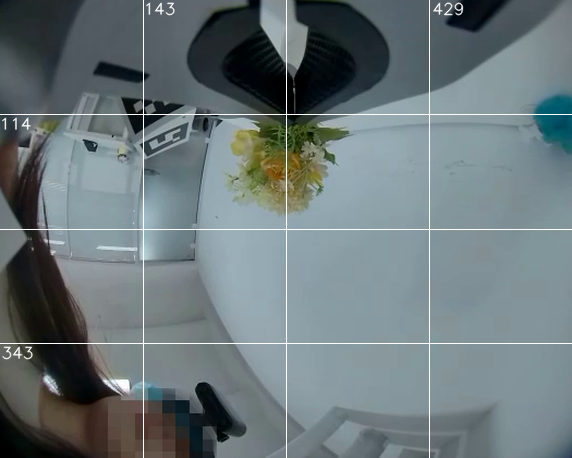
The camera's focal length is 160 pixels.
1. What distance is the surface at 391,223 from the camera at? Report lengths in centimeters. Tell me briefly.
The depth is 44.2 cm.
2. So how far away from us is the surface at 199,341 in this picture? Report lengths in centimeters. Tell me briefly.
Estimated at 207.9 cm.
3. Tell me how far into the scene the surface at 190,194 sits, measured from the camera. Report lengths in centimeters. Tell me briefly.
The camera is 222.4 cm from the surface at 190,194.
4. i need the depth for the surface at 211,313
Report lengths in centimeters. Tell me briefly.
That's 231.5 cm.
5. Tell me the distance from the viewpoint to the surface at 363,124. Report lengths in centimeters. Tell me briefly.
Close to 45.0 cm.
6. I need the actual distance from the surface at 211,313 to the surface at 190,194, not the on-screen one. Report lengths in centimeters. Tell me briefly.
That's roughly 179.6 cm.
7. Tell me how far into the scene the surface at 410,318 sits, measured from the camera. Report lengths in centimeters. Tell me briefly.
38.7 cm from the camera.
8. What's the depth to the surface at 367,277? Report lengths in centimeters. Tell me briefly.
Its depth is about 50.0 cm.
